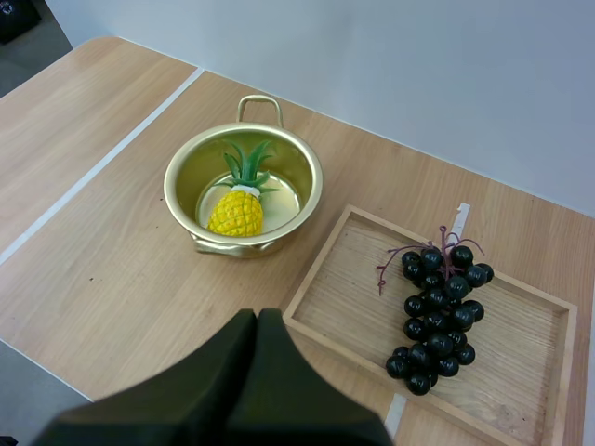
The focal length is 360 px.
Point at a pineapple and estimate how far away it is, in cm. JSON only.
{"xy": [236, 217], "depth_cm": 36.9}
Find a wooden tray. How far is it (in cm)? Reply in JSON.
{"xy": [507, 399], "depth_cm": 33.2}
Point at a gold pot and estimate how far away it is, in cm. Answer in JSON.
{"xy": [197, 166], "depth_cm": 42.2}
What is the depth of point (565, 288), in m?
0.401
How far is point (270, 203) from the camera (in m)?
0.444
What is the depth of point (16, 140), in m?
0.492
